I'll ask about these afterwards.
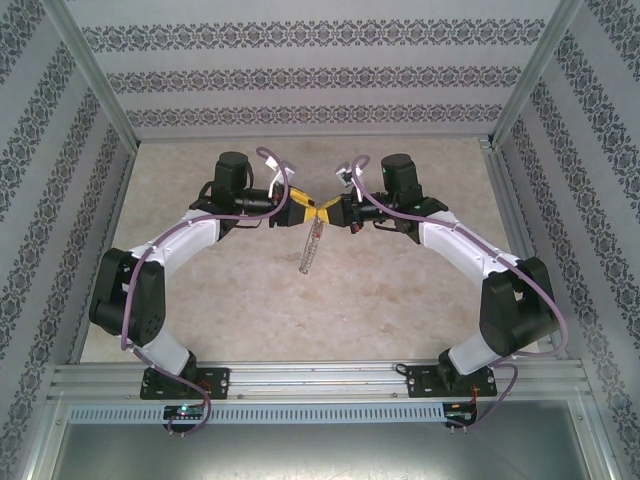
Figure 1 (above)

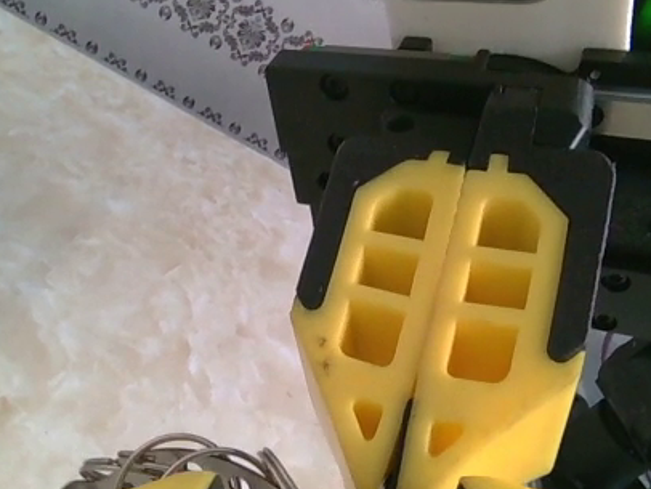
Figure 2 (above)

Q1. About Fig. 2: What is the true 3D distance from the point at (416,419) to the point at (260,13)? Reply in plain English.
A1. Roughly 63.4 centimeters in a straight line.

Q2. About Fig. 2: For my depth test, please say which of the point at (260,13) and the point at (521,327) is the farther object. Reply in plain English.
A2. The point at (260,13) is farther.

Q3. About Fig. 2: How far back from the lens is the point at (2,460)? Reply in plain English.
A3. It's roughly 30.5 centimeters from the lens.

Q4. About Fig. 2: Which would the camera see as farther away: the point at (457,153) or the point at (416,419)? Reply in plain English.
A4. The point at (457,153) is further.

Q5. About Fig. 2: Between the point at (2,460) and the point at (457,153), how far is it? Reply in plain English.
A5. Somewhere around 28.8 centimeters.

